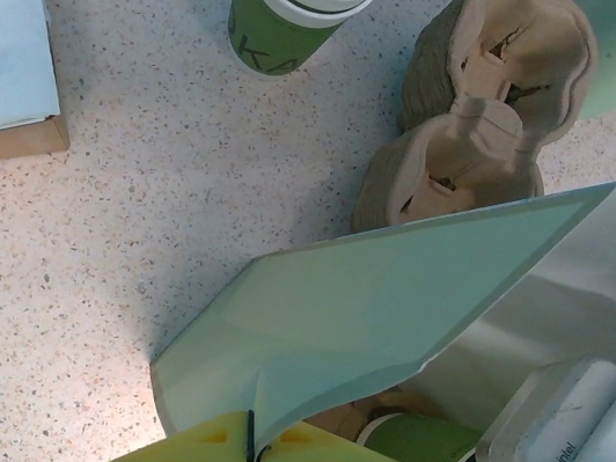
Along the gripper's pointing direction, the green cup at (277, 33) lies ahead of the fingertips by 24 cm.
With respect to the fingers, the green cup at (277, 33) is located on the right.
